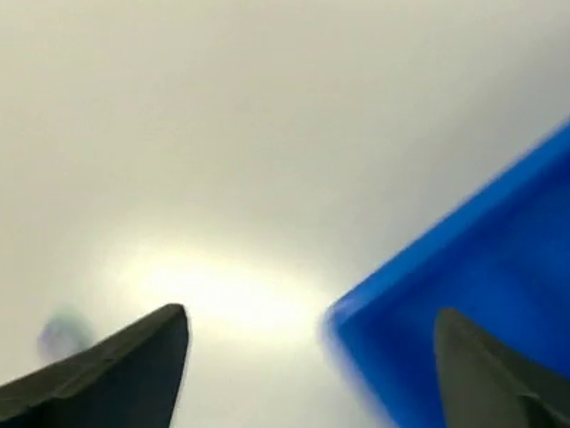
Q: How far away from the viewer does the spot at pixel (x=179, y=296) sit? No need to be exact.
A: 365 mm.
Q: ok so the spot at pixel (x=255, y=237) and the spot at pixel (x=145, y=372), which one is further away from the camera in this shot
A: The spot at pixel (x=255, y=237).
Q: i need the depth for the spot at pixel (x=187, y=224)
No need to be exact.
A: 372 mm.
